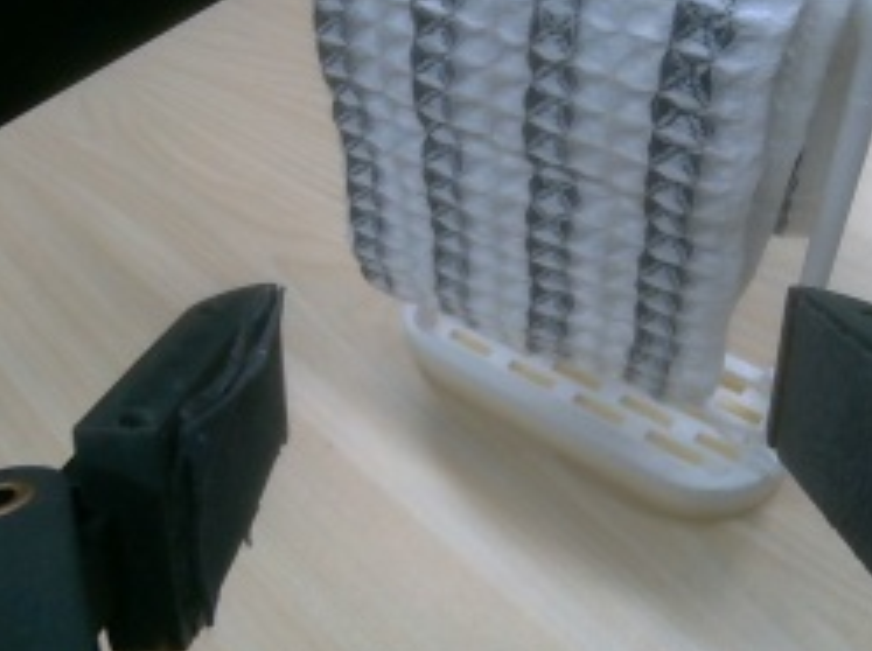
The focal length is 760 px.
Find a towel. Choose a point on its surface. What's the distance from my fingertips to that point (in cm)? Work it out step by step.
Where the fingertips would meet: at (517, 324), depth ~ 11.2 cm
Towel: at (576, 47), depth ~ 17.7 cm
Ahead = object depth - fingertip depth = 17.7 - 11.2 = 6.5 cm
Right of the fingertips ~ 1.9 cm
Down from the fingertips ~ -6.1 cm
Straight-line distance = sqrt(ahead**2 + right**2 + down**2) = sqrt(6.5**2 + 1.9**2 + (-6.1)**2) = 9.1 cm
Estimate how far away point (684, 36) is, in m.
0.16
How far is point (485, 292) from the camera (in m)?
0.25
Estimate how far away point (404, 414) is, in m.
0.32
